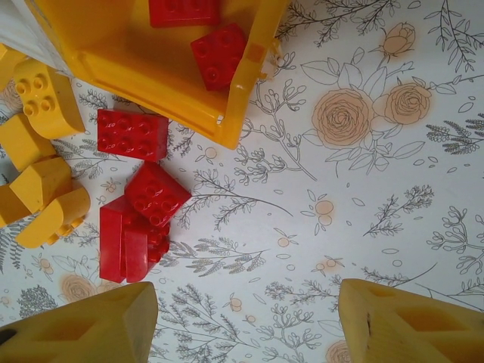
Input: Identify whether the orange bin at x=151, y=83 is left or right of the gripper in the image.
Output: Left.
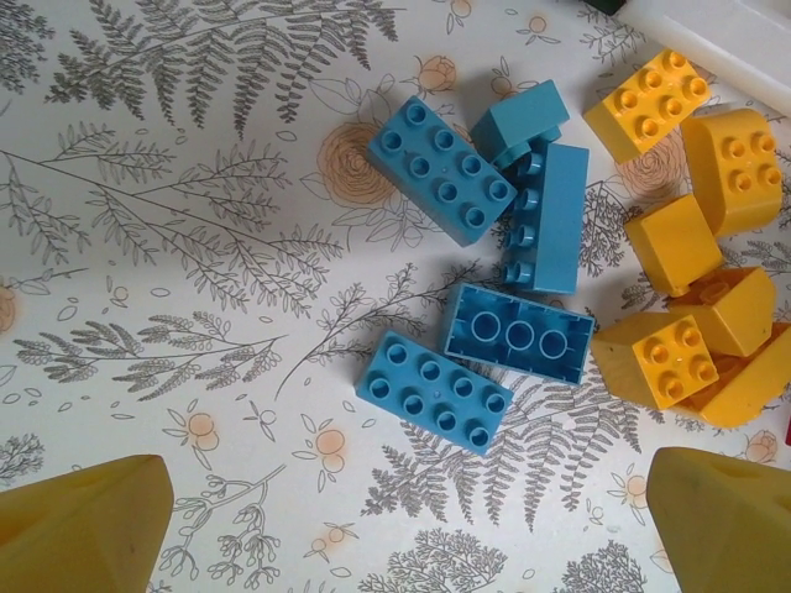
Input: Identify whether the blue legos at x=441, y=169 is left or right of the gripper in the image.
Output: Right.
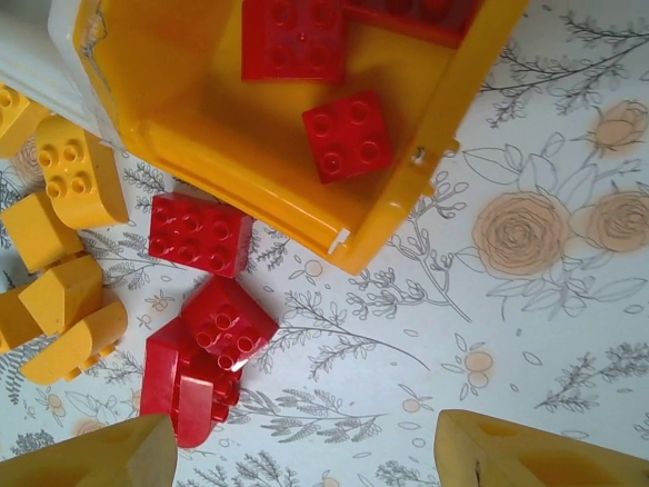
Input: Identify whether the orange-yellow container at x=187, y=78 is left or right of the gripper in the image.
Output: Left.
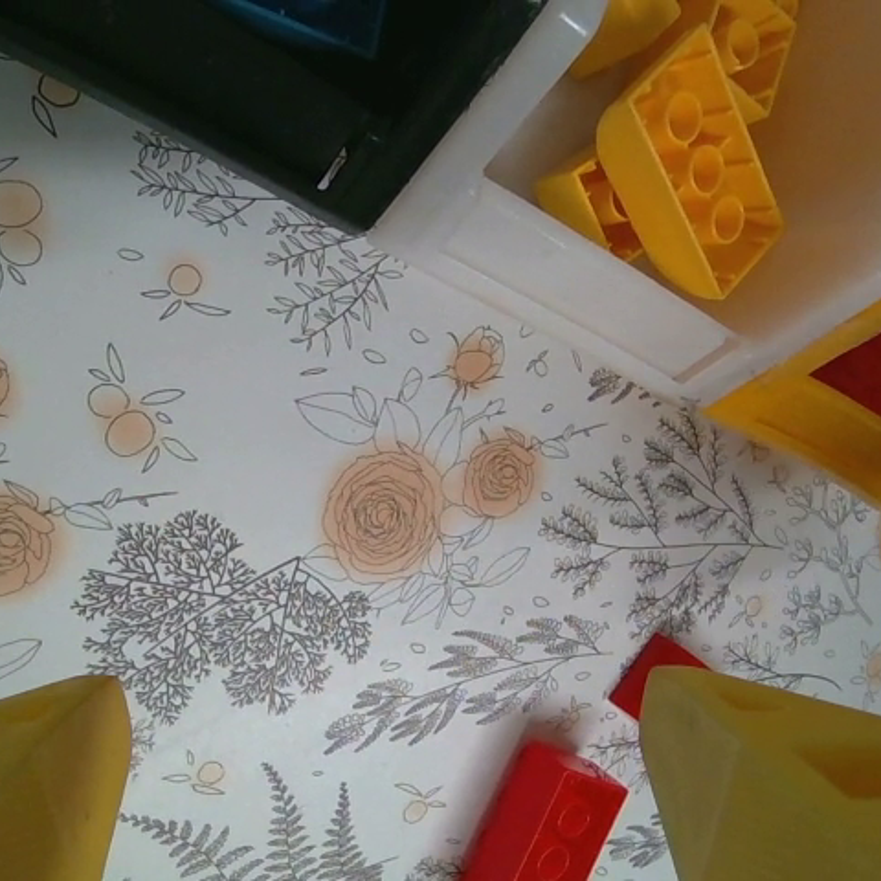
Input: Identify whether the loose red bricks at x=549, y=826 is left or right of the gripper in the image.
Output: Right.
